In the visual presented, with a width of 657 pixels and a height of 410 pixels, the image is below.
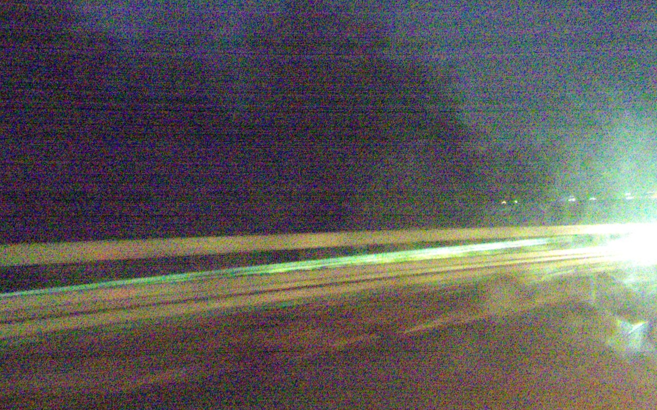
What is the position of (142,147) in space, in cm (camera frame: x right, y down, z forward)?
(-1216, -366, 3406)

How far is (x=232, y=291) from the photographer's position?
1980 cm

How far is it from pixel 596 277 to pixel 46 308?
17543mm

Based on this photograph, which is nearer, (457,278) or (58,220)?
(457,278)

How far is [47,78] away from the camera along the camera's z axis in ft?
111

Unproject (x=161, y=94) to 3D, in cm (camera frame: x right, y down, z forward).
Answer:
(-1270, -823, 3965)

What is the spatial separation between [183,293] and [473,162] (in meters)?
27.3

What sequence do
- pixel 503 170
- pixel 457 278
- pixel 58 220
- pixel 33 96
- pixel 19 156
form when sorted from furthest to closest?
pixel 58 220 > pixel 503 170 > pixel 19 156 > pixel 33 96 > pixel 457 278

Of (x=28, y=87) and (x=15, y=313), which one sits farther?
(x=28, y=87)

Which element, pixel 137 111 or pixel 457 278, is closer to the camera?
pixel 457 278

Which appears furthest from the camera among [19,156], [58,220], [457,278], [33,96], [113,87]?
[58,220]

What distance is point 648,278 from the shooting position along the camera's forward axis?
904 centimetres

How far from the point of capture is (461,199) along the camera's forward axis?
1593 inches

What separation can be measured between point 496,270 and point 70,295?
16608mm

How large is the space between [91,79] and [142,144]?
565 cm

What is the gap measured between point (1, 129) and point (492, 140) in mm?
37628

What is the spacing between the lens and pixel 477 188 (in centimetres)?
3666

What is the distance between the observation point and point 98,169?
3726 cm

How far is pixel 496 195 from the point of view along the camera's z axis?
38.6 m

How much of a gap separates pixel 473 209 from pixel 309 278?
875 inches

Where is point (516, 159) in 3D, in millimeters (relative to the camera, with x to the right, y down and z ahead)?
(14374, -3375, 37448)

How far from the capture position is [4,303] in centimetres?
1859

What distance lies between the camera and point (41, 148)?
1137 inches
